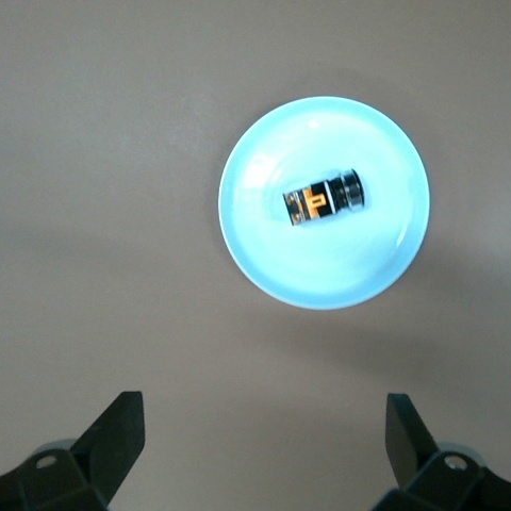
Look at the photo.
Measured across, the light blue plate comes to 186 millimeters.
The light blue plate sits 384 millimeters from the camera.
